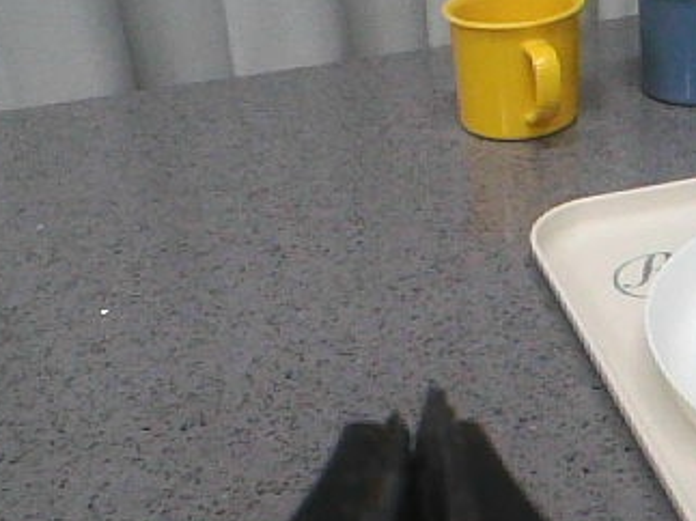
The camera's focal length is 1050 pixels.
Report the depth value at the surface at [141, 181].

59.9 centimetres

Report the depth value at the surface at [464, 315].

43.4 centimetres

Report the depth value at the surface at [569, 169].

54.2 centimetres

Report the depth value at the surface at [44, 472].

38.4 centimetres

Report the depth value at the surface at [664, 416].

35.7 centimetres

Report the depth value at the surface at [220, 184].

58.2 centimetres

